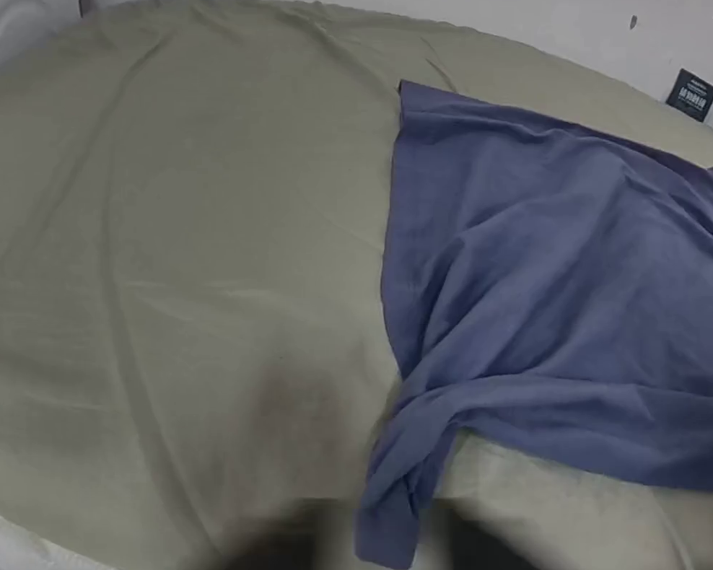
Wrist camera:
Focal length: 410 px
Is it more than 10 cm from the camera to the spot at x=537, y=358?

Yes.

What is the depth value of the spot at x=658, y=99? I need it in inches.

38.9 in.

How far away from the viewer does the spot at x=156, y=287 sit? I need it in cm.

22.7 cm.

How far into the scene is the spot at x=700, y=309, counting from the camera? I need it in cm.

27.3 cm.

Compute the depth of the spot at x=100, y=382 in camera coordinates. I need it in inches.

7.1 in.

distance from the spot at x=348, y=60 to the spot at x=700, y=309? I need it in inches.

19.8 in.

